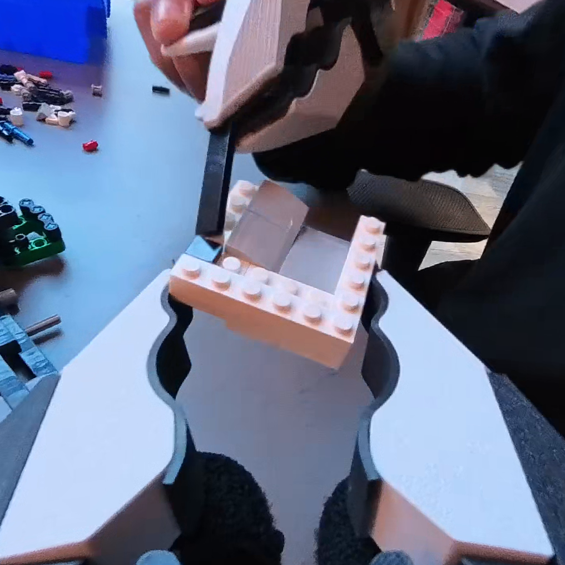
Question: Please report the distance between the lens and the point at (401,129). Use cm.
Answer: 32.9

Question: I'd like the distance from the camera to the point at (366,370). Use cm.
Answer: 11.1

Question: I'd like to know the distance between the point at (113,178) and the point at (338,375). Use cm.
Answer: 20.7

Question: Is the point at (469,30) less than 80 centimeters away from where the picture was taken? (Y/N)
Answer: Y.

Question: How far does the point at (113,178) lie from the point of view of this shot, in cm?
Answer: 31.7

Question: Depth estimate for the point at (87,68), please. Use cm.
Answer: 43.1

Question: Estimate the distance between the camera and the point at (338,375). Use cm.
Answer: 23.8

